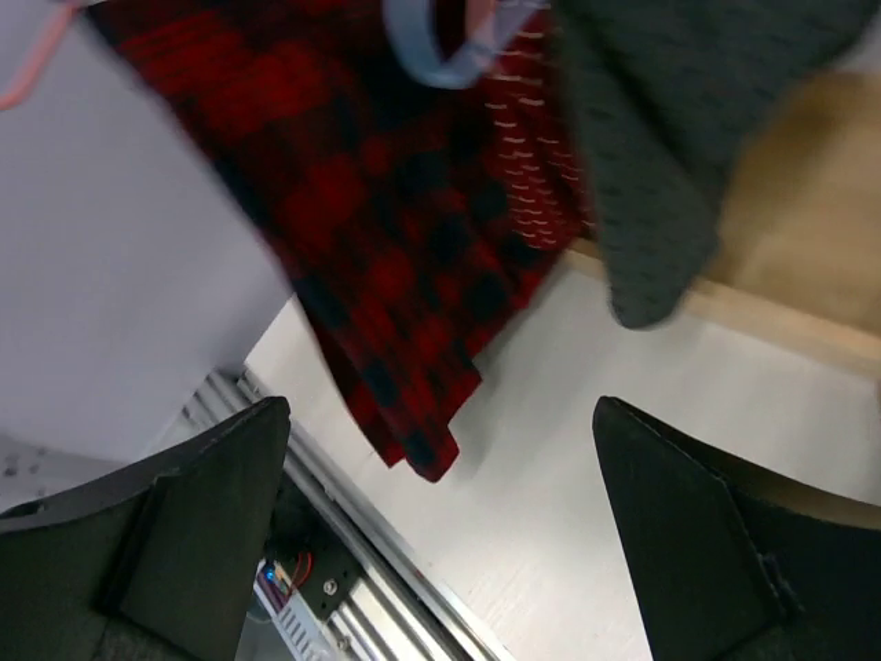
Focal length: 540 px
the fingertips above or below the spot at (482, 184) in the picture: below
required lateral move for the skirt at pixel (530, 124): right
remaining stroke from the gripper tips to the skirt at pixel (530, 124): 19.5 centimetres
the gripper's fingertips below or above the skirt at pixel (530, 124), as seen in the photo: below
